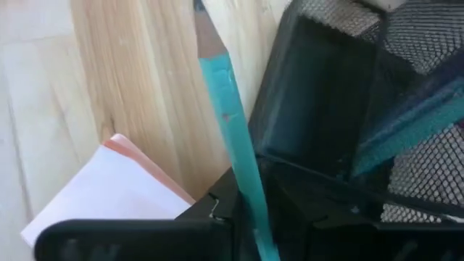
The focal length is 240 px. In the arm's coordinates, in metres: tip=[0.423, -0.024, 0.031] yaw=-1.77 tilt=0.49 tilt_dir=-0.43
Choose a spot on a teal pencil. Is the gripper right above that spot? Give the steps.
Teal pencil: pixel (232, 124)
Spot straight below the gripper: (242, 168)
Offset right in the image ≈ -0.017 m
Offset up in the image ≈ 0.016 m
Image right, in the arm's axes = (cos(yaw), sin(yaw)) = (cos(-1.77), sin(-1.77)) = (-0.198, -0.980)
Image up, in the arm's axes = (-sin(yaw), cos(yaw)) = (0.980, -0.198)
Move = offset right × image right + offset up × image up = -0.017 × (-0.198, -0.980) + 0.016 × (0.980, -0.198) = (0.019, 0.013) m
New position = tip + move = (0.423, -0.024) + (0.019, 0.013) = (0.442, -0.011) m
Length of the move = √(0.019² + 0.013²) = 0.023 m
Lined up (within 0.02 m)? 0.023 ≥ 0.02, so no
